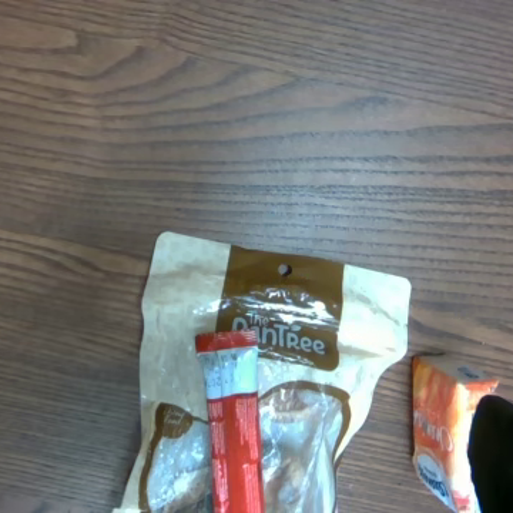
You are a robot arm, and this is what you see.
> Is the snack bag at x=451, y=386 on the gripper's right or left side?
right
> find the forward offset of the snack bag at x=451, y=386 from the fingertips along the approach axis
0.116m
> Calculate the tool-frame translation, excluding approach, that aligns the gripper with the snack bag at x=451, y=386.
right: 0.121m, down: 0.094m
